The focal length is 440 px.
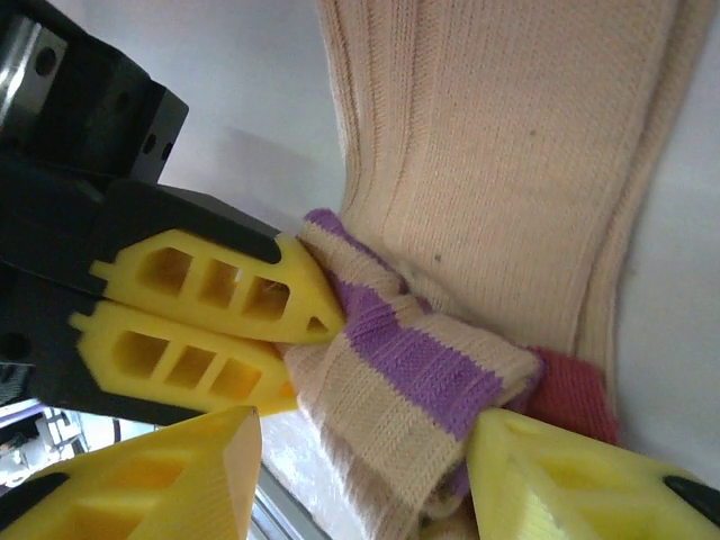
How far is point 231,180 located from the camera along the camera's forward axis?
0.194 metres

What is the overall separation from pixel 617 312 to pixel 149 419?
0.109 meters

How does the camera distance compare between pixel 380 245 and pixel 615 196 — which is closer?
pixel 615 196

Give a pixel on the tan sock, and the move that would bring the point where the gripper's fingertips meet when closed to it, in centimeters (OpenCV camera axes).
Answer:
(495, 136), offset (3.1, -6.5, 0.8)

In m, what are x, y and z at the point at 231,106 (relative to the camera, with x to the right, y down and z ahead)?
(-0.051, -0.066, 0.177)

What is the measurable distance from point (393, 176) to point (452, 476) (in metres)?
0.079

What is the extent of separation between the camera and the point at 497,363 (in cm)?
9.0

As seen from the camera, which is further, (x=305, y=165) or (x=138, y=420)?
(x=305, y=165)

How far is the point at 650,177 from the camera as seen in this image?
0.271 ft

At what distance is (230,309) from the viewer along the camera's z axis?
0.106 m

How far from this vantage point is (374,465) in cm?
9.1

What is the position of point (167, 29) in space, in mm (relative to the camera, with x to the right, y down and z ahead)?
(-86, -108, 198)

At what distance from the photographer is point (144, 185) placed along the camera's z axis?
9.2 centimetres

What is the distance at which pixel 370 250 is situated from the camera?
0.135 metres

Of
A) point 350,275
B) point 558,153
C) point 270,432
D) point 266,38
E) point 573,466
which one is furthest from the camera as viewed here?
point 270,432

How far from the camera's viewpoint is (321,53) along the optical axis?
0.134 meters

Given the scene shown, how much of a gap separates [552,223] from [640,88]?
3.0 centimetres

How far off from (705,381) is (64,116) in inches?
6.00
